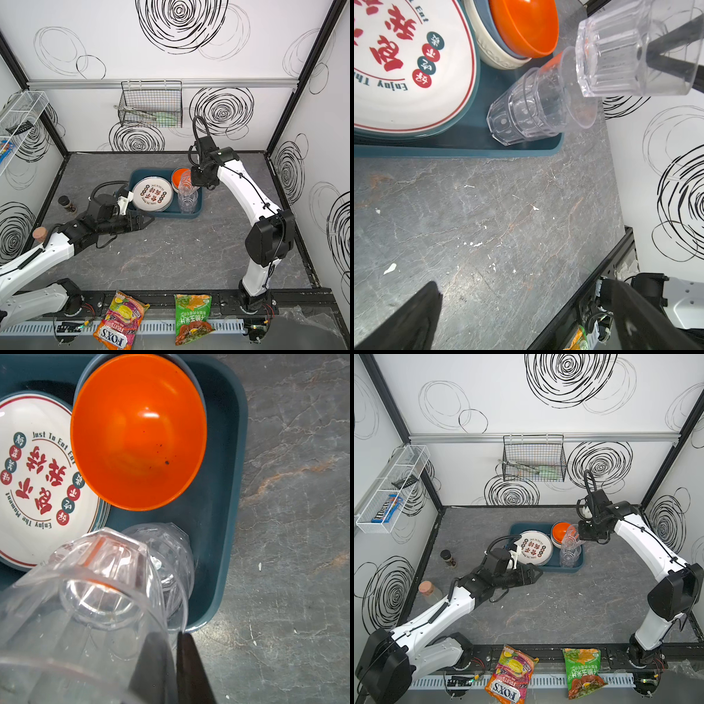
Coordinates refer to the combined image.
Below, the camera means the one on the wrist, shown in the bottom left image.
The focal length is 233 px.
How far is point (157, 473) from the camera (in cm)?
22.2
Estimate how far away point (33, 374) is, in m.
0.270
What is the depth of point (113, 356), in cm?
18.1
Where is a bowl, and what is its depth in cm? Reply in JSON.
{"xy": [139, 433], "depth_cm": 21.5}
